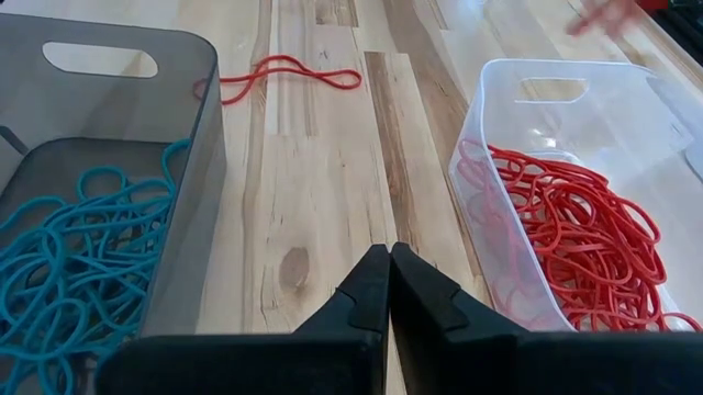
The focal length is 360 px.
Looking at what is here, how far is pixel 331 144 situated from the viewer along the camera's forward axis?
0.878 feet

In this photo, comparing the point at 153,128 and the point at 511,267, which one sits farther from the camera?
the point at 153,128

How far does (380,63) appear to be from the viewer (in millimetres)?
334

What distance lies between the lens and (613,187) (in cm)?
28.5

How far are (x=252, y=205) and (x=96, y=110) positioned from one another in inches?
4.47

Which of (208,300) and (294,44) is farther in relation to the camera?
(294,44)

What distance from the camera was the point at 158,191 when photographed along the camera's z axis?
219mm

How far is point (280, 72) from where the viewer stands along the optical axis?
30.6cm

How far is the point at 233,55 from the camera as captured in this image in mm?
311

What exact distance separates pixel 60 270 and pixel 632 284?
296 mm

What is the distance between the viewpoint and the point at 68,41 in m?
0.187

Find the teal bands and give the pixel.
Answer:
(60, 275)

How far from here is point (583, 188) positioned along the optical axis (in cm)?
24.8

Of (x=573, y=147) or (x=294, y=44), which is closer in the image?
(x=573, y=147)

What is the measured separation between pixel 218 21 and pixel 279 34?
0.059m

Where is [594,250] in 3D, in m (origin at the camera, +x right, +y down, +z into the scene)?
(0.136, 0.030, 0.205)

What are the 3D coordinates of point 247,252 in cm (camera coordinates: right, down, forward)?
(-6.5, 3.2, 21.0)

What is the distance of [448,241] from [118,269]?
7.30 inches
